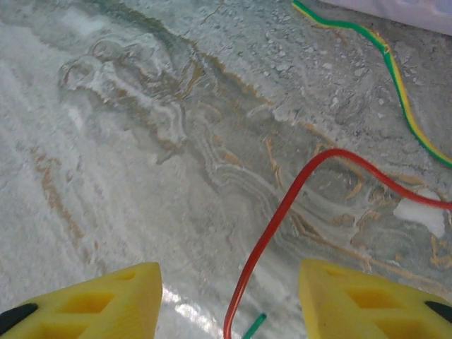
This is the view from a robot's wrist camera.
(1) Which direction along the image's vertical axis must the gripper shift to point at the green-and-yellow twist? Answer in a sentence.
Solution: To point straight at the green-and-yellow twist, the robot's hand shifts in its camera picture up.
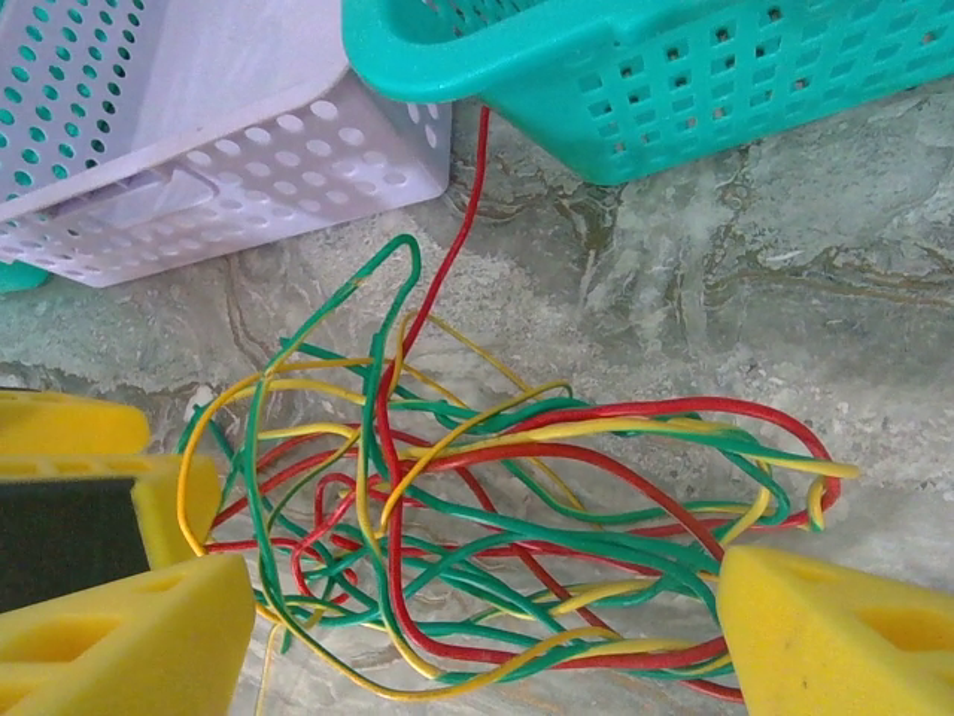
(2) Which direction along the image's vertical axis must the gripper shift to point at the teal basket located at (631, 88)? Answer in a sentence.
Solution: To point straight at the teal basket located at (631, 88), the robot's hand shifts in its camera picture up.
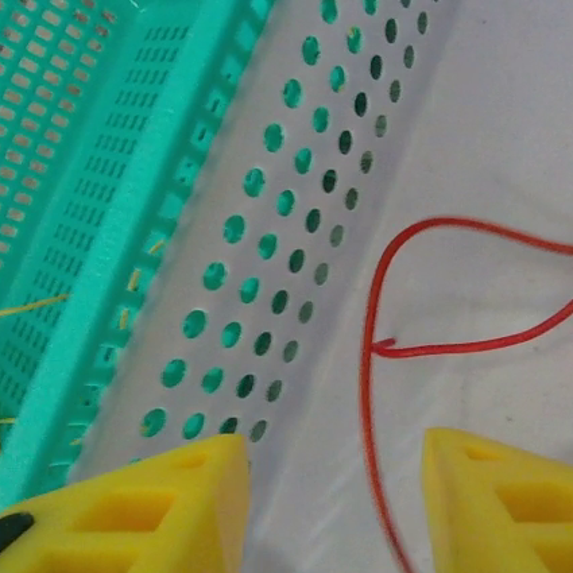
(3) Which direction along the image's vertical axis must the gripper shift to point at the teal basket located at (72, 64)? Answer in a sentence.
Solution: To point straight at the teal basket, the robot's hand shifts in its camera picture up.
